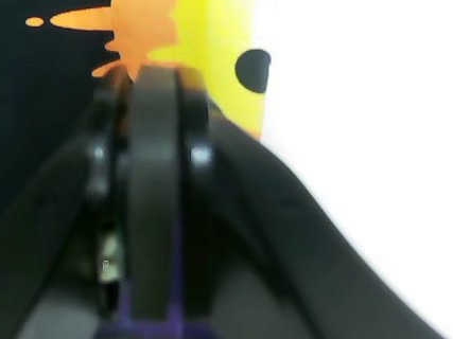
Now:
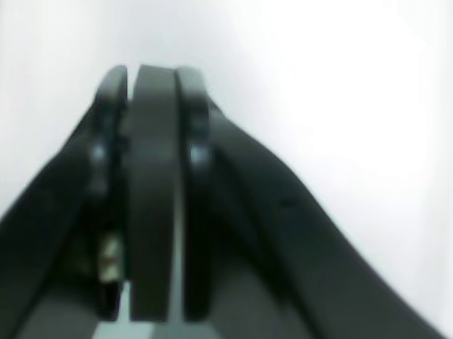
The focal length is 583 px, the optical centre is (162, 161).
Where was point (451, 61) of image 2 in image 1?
out of view
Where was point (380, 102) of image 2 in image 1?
out of view
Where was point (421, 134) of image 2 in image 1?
out of view
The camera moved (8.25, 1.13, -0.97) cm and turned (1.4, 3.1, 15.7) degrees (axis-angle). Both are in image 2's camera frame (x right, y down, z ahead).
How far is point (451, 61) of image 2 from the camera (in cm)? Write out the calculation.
Match in image 1: out of view, so can't triangulate
Estimated depth ≈ 18.7 cm
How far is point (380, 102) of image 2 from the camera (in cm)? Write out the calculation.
Match in image 1: out of view, so can't triangulate
Estimated depth ≈ 19.0 cm
